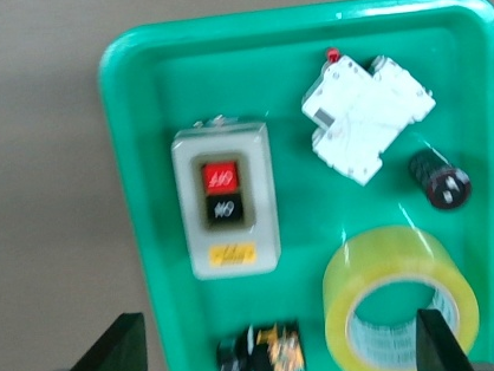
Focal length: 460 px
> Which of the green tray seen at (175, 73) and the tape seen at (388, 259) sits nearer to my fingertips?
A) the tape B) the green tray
A)
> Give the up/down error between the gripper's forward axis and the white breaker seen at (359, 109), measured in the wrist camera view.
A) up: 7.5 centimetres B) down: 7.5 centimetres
A)
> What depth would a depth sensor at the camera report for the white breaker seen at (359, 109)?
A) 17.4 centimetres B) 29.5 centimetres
B)
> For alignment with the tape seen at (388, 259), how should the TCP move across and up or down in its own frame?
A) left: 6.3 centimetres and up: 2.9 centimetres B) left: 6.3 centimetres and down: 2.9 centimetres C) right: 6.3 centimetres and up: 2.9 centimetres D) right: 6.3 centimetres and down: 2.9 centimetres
D)
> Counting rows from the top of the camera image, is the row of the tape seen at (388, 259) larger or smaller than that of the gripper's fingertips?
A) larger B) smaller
B)
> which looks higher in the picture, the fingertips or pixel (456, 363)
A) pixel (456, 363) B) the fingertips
B)
